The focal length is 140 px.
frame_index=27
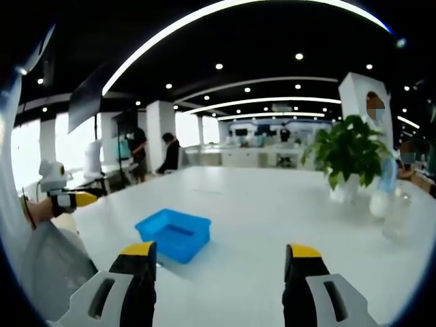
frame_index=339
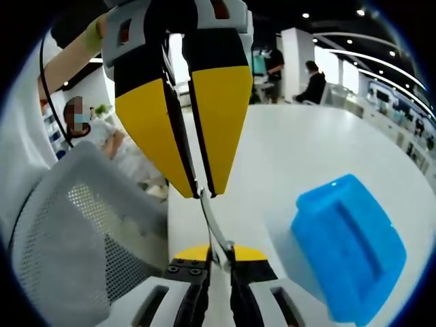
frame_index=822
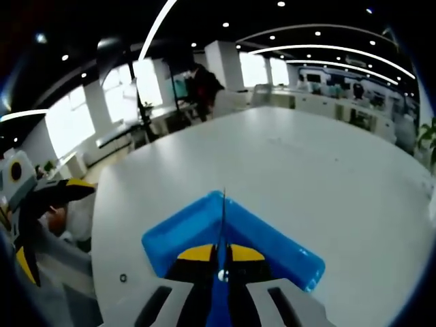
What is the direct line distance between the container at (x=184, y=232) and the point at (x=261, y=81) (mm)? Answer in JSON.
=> {"answer_mm": 5156}
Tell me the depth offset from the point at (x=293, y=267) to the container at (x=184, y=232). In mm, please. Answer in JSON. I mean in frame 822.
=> {"answer_mm": 67}
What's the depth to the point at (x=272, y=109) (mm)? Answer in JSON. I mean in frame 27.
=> {"answer_mm": 4403}
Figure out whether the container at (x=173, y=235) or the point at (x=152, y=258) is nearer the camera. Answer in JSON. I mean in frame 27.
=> {"answer": "point at (x=152, y=258)"}
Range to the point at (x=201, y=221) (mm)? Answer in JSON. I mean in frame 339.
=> {"answer_mm": 188}
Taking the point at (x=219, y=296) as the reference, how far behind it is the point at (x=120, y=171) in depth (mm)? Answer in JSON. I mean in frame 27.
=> {"answer_mm": 1493}
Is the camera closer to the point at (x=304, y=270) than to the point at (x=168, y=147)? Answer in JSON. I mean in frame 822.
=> {"answer": true}
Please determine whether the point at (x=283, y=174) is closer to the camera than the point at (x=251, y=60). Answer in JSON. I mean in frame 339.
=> {"answer": true}
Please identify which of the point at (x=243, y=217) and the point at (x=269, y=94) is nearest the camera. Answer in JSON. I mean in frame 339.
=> {"answer": "point at (x=243, y=217)"}
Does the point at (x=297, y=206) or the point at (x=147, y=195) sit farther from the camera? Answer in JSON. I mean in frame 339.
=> {"answer": "point at (x=147, y=195)"}
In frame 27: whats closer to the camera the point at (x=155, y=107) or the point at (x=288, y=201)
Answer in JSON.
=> {"answer": "point at (x=288, y=201)"}
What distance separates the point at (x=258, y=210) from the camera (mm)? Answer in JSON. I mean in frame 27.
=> {"answer_mm": 480}
